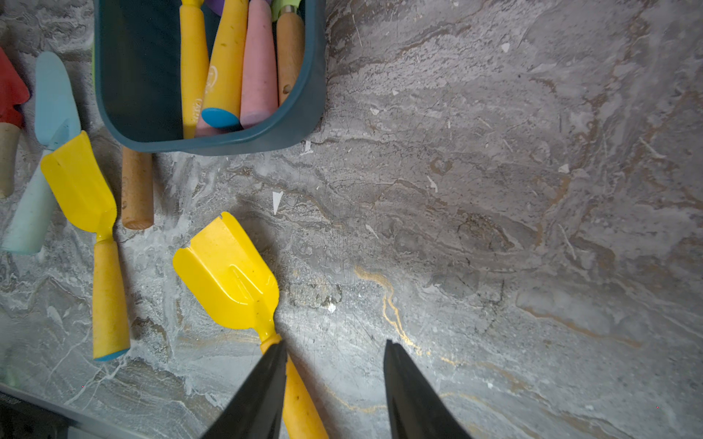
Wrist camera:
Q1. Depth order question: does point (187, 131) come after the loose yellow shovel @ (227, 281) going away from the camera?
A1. no

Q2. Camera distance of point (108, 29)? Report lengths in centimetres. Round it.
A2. 18 centimetres

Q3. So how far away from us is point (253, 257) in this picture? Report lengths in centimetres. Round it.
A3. 20 centimetres

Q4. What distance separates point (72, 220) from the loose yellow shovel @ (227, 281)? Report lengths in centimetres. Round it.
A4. 19 centimetres

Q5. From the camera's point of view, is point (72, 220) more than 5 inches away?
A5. yes

